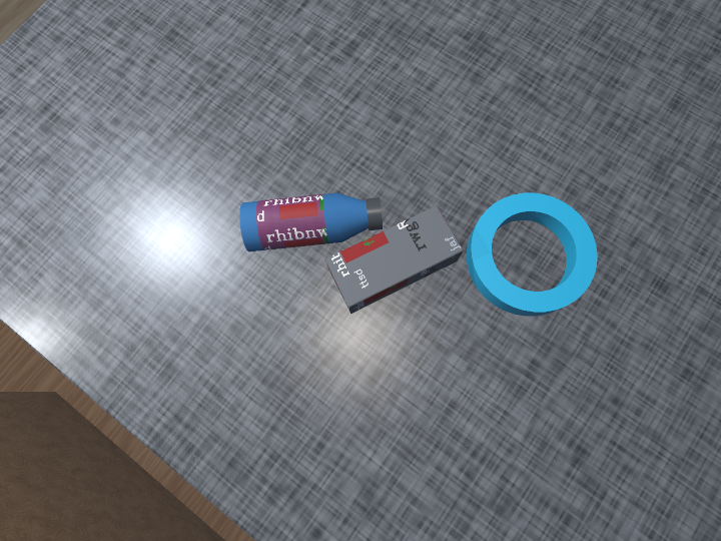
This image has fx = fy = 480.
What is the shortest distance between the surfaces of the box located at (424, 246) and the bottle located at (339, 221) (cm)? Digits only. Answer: 0.6
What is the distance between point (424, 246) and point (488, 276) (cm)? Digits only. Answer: 6.4
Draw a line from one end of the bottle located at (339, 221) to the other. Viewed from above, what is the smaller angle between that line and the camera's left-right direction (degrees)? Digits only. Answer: 6
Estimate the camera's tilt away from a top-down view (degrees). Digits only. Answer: 14
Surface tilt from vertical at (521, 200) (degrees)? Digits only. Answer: 90
